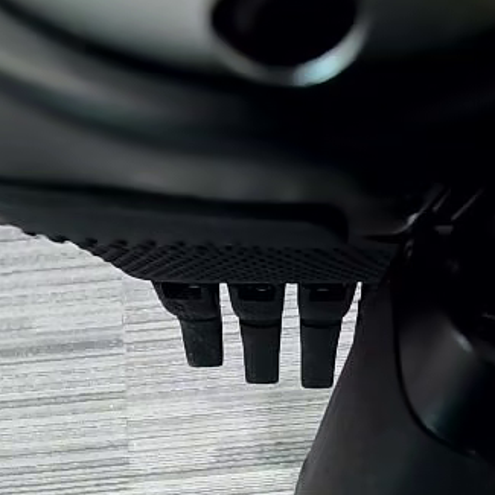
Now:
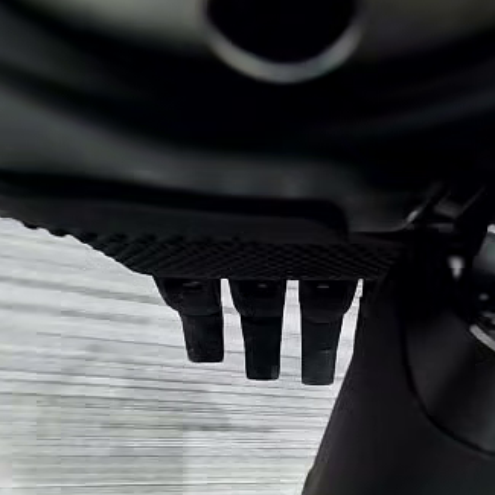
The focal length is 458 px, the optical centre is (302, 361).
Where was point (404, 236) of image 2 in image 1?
on the gripper
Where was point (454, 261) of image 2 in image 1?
on the gripper
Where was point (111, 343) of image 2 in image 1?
hidden
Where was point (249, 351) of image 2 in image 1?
on the gripper
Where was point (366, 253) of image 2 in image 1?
on the gripper
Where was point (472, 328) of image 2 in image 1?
on the gripper
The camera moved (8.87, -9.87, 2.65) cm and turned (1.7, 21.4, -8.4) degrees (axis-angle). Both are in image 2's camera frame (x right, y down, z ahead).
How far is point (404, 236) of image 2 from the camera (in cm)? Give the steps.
In image 1: it moves with the camera, so can't triangulate
Estimated depth ≈ 6.1 cm
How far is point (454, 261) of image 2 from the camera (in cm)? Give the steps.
In image 1: it moves with the camera, so can't triangulate
Estimated depth ≈ 5.4 cm
